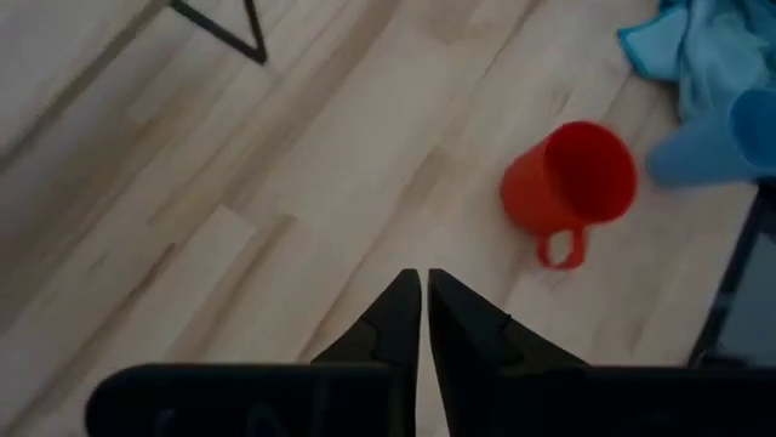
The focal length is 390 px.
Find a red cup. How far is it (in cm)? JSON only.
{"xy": [570, 182], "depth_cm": 38.7}
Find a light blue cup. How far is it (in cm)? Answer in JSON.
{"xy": [718, 151], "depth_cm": 34.2}
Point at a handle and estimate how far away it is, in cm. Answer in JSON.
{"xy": [575, 259], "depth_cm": 31.0}
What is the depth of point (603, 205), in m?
0.342
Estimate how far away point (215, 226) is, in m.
0.347
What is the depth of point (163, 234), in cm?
33.9
